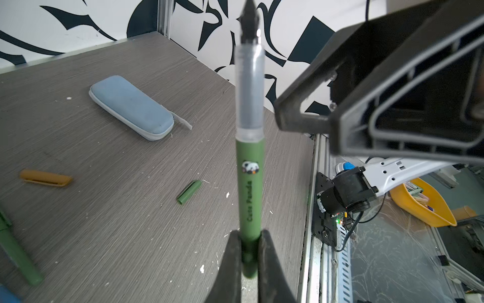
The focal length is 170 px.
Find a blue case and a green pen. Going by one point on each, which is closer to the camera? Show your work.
Blue case: pixel (113, 93), depth ≈ 36.1 cm
Green pen: pixel (249, 52), depth ≈ 5.5 cm
Comparison: 5.5 < 36.1
Answer: green pen
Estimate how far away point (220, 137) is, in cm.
47.2
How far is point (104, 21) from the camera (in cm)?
47.6
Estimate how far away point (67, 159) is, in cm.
29.5
